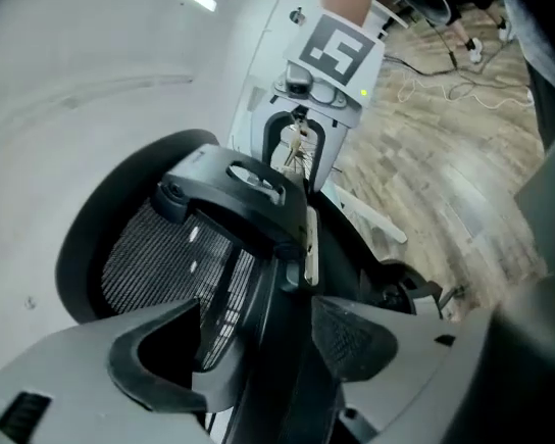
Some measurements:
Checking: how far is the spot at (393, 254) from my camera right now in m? 1.234 meters.
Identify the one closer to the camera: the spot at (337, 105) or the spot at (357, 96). The spot at (357, 96).
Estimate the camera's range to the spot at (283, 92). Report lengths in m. 0.161 meters.
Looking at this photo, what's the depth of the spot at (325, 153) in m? 0.182 meters.
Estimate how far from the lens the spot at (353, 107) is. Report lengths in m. 0.151 meters.
